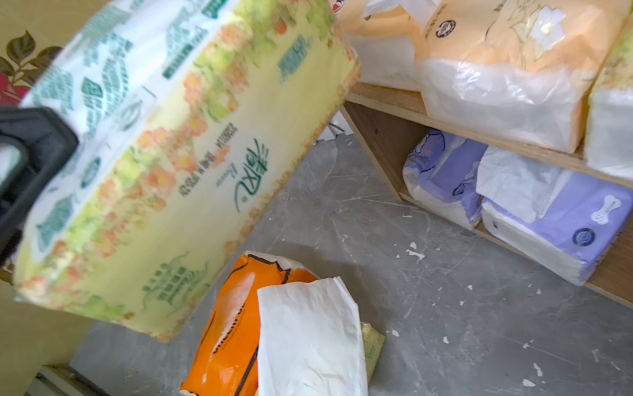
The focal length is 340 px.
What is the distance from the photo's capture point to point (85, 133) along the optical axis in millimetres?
153

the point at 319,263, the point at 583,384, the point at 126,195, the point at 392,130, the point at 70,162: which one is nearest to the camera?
the point at 126,195

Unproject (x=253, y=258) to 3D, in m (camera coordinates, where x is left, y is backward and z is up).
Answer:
(0.067, -0.406, -0.067)

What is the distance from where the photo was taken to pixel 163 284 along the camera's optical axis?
0.12 m

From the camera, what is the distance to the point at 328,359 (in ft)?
0.97

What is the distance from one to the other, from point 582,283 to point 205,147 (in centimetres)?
28.7

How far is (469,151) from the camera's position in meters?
0.32

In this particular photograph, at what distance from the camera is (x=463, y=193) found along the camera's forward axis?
0.29 metres

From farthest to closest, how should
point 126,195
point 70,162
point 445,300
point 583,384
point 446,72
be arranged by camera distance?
1. point 445,300
2. point 583,384
3. point 446,72
4. point 70,162
5. point 126,195

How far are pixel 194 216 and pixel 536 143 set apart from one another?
16.4cm

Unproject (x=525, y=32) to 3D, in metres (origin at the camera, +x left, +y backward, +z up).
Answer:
(-0.098, -0.149, 0.072)

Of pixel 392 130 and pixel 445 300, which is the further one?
pixel 392 130

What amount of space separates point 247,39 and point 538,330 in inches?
11.94

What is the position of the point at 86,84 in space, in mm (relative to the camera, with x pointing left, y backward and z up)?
(82, -151, 38)

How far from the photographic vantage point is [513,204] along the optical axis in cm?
24.1

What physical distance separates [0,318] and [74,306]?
62.7cm

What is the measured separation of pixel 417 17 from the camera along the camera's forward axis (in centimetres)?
19.8

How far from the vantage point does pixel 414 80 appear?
224 mm

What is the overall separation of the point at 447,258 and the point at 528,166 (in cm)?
13.4

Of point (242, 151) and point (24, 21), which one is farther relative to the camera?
point (24, 21)

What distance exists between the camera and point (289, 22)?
125 mm

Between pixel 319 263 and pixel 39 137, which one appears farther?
pixel 319 263

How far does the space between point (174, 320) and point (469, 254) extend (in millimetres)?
292
